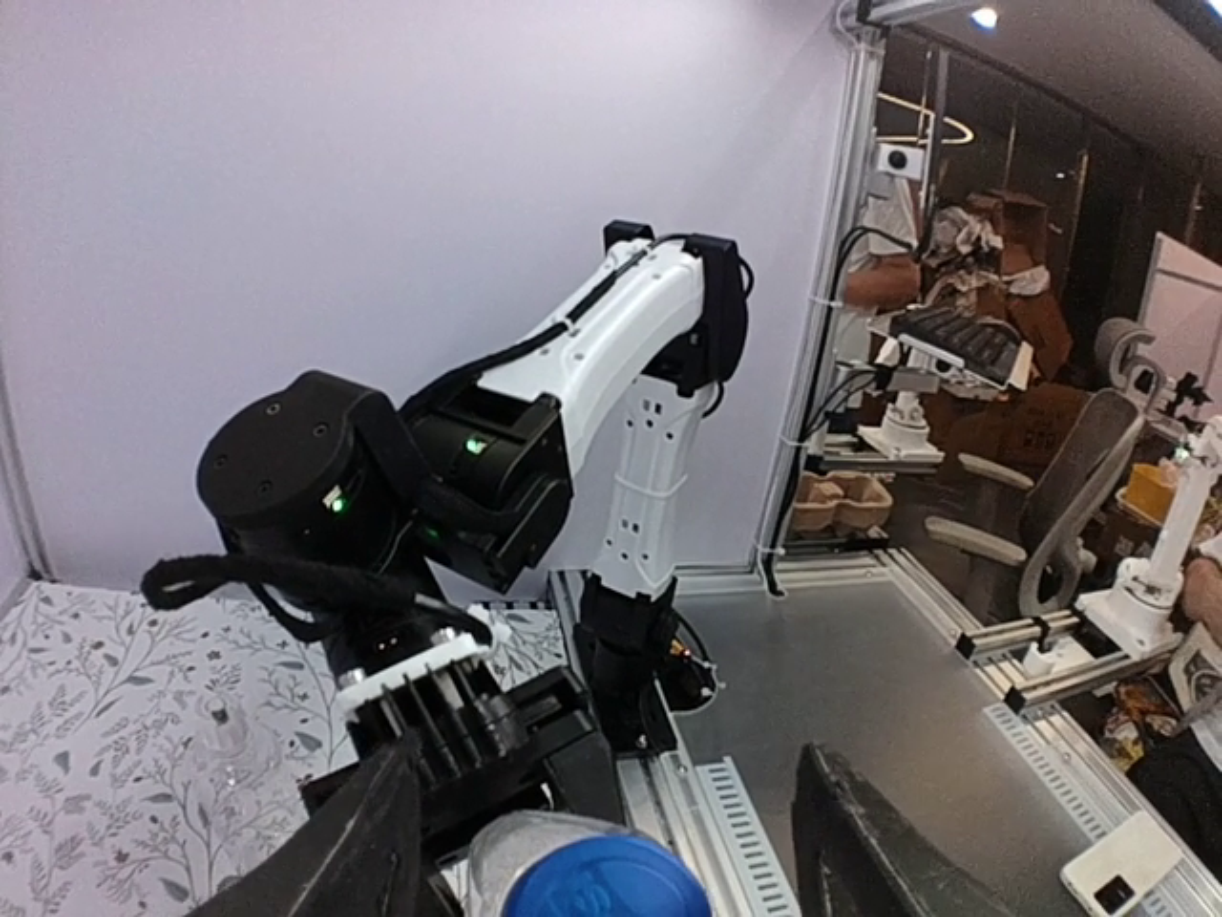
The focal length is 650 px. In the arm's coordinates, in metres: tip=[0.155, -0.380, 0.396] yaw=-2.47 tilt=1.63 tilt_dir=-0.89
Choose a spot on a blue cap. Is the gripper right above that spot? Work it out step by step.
Blue cap: pixel (600, 877)
Spot straight below the gripper: below the image
Error right in the image ≈ -0.001 m
Error up in the image ≈ -0.019 m (as if seen from straight overhead; perspective puts the point's pixel above the landing spot)
Image right, in the arm's axes = (cos(yaw), sin(yaw)) = (cos(-2.47), sin(-2.47)) = (-0.783, -0.622)
Image up, in the arm's axes = (-sin(yaw), cos(yaw)) = (0.622, -0.783)
Move = error right · image right + error up · image up = -0.001 · (-0.783, -0.622) + (-0.019) · (0.622, -0.783) = (-0.011, 0.015) m
Goal = tip + move = (0.155, -0.380) + (-0.011, 0.015) = (0.144, -0.365) m
Distance to move = √((-0.011)² + 0.015²) = 0.019 m
Lined up (within 0.02 m)? 0.019 < 0.02, so yes
